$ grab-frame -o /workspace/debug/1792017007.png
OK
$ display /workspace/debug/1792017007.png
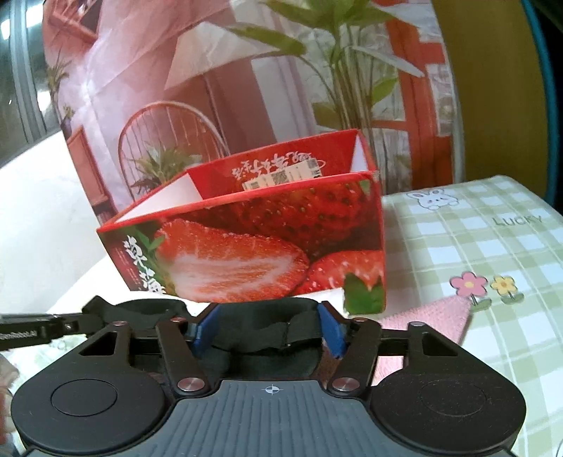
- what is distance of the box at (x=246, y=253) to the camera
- roughly 225 millimeters
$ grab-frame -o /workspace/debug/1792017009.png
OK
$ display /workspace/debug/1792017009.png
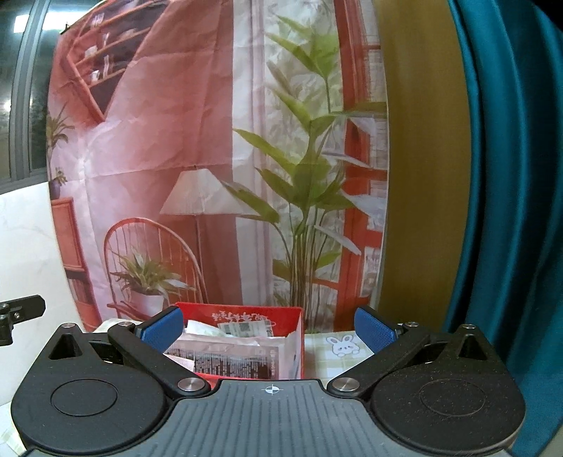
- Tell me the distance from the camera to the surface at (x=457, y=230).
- roughly 620 millimeters
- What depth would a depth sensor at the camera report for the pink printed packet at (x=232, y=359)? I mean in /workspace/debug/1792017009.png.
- roughly 437 millimeters
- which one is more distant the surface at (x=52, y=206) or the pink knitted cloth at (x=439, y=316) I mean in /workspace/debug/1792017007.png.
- the surface at (x=52, y=206)
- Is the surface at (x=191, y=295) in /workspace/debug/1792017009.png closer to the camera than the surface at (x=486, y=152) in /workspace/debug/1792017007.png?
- no
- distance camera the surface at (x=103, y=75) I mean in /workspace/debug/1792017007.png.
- roughly 572 millimeters
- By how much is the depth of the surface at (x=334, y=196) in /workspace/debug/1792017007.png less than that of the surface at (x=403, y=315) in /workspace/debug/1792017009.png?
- 555 millimeters
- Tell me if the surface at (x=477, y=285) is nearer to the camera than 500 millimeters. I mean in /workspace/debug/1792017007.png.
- yes
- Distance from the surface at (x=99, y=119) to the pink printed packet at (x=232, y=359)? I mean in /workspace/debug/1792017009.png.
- roughly 866 millimeters
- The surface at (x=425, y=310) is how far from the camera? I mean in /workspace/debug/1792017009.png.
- roughly 716 millimeters
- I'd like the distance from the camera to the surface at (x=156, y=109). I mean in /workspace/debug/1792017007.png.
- roughly 571 millimeters
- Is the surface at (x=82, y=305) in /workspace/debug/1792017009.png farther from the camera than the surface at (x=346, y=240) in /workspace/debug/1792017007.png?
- yes
